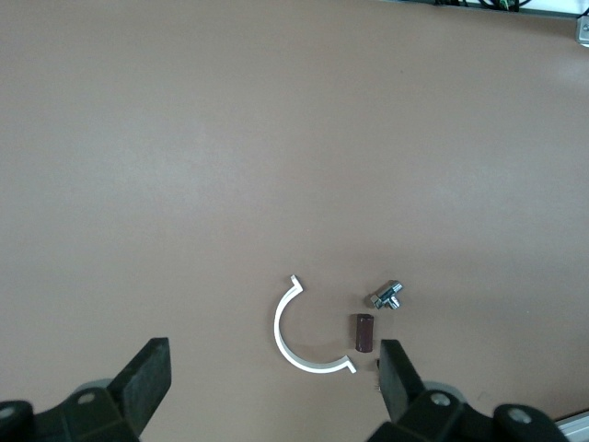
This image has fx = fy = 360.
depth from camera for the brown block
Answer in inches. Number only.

24.2

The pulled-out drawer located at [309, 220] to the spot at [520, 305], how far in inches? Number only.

Not visible

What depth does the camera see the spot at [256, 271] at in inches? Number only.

24.7

